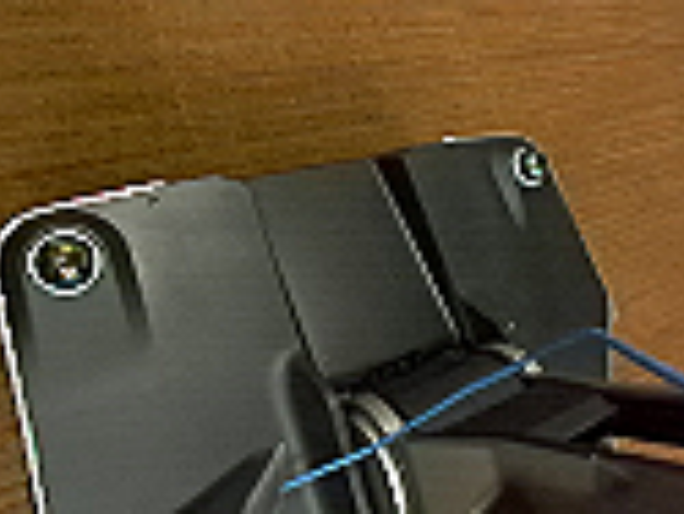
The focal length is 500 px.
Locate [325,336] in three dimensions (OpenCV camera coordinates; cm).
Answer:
(-1.7, 8.3, 51.7)

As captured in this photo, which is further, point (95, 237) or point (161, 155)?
point (161, 155)

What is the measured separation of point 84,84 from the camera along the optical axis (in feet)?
2.456

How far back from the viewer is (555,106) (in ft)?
3.388

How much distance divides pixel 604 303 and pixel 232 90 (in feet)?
2.106

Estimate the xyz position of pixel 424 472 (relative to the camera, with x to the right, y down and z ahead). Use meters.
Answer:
(0.059, 0.156, 0.356)

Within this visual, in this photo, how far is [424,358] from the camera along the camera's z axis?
0.530 m

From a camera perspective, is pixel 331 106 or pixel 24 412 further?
pixel 331 106

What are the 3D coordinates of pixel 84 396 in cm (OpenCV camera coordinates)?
(-20.8, 11.4, 40.8)

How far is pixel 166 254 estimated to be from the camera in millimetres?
459

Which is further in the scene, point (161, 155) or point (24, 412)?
point (161, 155)

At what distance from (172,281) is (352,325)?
0.190 meters

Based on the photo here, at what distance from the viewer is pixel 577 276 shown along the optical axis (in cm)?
64.3

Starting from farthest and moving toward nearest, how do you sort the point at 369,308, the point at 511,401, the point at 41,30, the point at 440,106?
1. the point at 440,106
2. the point at 41,30
3. the point at 369,308
4. the point at 511,401

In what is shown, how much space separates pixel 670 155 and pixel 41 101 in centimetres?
128.4

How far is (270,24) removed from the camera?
0.847 meters

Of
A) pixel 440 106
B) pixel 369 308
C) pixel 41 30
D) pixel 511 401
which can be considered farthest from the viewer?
pixel 440 106

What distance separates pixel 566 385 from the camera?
390 millimetres

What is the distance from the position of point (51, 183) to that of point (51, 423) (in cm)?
43.7

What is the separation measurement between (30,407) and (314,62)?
686mm

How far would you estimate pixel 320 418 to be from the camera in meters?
0.447

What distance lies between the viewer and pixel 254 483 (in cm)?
10.8

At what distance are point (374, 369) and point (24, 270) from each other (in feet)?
1.077
